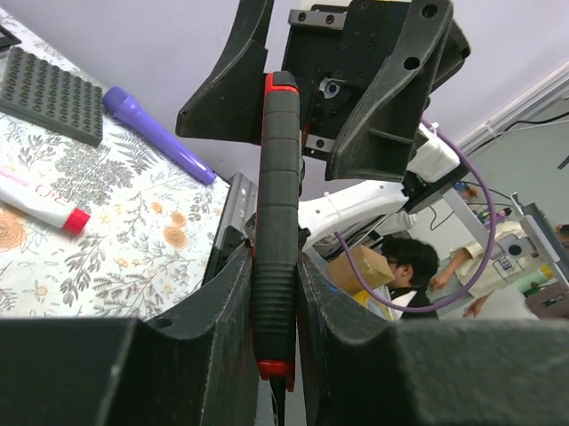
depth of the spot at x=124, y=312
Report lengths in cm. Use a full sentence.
The estimated depth of the spot at x=124, y=312 from the camera is 39.9 cm.
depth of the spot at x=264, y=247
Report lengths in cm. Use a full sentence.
The estimated depth of the spot at x=264, y=247 from the camera is 12.9 cm.
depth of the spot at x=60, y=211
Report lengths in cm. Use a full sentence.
The estimated depth of the spot at x=60, y=211 from the camera is 38.7 cm.
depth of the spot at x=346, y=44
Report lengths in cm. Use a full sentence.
The estimated depth of the spot at x=346, y=44 from the camera is 21.9 cm.
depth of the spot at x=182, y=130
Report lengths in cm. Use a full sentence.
The estimated depth of the spot at x=182, y=130 from the camera is 18.3 cm.
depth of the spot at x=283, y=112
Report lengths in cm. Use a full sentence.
The estimated depth of the spot at x=283, y=112 from the camera is 15.4 cm.
